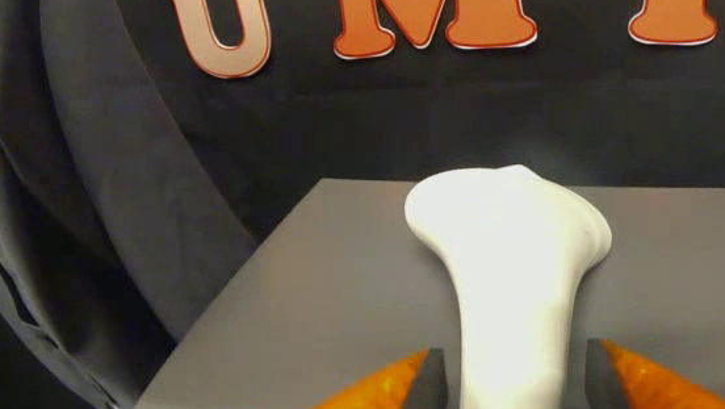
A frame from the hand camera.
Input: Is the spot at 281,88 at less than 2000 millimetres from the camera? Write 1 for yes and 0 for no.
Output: 1
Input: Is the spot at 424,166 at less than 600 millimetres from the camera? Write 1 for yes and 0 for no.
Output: 0
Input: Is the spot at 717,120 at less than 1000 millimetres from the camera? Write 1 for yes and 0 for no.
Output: 1
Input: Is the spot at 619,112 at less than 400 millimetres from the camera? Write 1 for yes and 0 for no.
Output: 0
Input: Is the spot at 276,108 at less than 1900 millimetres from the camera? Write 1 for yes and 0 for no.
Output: 1
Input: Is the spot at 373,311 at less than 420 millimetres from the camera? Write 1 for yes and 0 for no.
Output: 1
